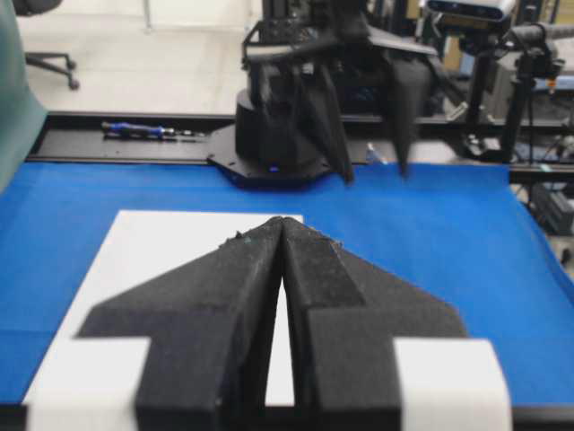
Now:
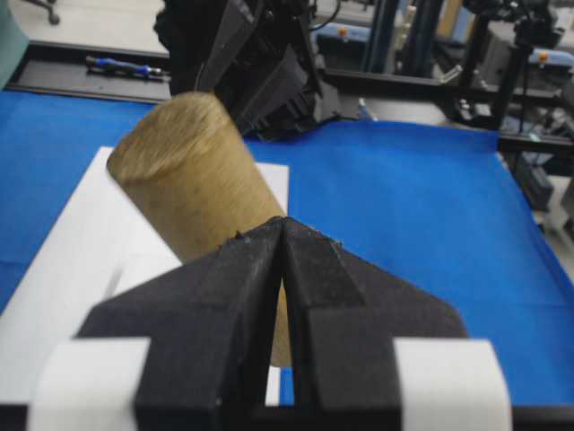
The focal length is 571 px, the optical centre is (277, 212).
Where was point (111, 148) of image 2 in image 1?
[130, 211]
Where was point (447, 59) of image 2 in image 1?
[457, 93]
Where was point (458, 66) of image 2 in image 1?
[464, 103]
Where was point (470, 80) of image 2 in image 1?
[477, 115]
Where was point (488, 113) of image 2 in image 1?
[497, 147]
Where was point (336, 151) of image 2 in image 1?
[349, 196]
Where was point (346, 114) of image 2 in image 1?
[356, 159]
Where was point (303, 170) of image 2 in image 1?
[317, 216]
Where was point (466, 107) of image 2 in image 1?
[475, 142]
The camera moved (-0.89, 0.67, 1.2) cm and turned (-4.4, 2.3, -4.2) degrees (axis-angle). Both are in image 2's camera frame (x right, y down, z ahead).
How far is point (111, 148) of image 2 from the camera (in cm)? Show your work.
In image 1: (130, 211)
Lens distortion: small
Without the rotation = (130, 211) rotated by (4.4, -2.3, 4.2) degrees = (107, 155)
Disparity in y = 155 - 148 = 7 px, too small to triangulate
Depth ≈ 67.8 cm
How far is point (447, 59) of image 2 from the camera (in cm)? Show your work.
In image 1: (457, 93)
Lens distortion: small
Without the rotation = (457, 93) rotated by (4.4, -2.3, 4.2) degrees = (445, 61)
Disparity in x = 445 - 447 = -2 px, too small to triangulate
Depth ≈ 304.2 cm
